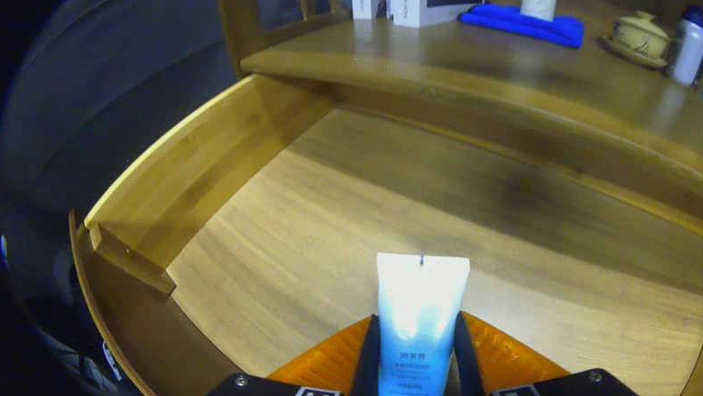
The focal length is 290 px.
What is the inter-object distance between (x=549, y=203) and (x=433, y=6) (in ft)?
0.833

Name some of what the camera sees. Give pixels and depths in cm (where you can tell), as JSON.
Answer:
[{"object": "folded blue cloth", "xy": [522, 26], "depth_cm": 20.9}, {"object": "lidded ceramic cup", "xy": [640, 36]}, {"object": "blue-and-white tube", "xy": [417, 336], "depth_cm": 11.5}, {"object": "wooden drawer", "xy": [211, 159], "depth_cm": 24.1}]

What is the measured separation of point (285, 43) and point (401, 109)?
5.85 inches

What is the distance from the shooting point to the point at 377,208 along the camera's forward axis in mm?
234

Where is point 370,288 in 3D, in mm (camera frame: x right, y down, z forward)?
(11, 70, 190)

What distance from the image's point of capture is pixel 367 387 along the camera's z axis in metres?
0.079

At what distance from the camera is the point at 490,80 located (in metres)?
0.137

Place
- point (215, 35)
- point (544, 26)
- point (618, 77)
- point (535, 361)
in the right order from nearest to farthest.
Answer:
point (535, 361) < point (618, 77) < point (544, 26) < point (215, 35)

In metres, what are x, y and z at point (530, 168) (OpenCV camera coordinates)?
(0.162, -0.032, 0.229)

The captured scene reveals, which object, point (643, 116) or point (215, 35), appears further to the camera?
point (215, 35)

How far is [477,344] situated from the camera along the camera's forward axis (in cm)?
9.6

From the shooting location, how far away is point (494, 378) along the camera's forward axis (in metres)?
0.068

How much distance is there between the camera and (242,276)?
0.214 m

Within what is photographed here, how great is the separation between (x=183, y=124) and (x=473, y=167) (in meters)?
0.256

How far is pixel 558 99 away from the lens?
117 millimetres

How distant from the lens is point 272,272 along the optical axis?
8.34 inches

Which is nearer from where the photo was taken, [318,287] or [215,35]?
[318,287]

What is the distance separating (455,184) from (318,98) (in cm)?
19.0
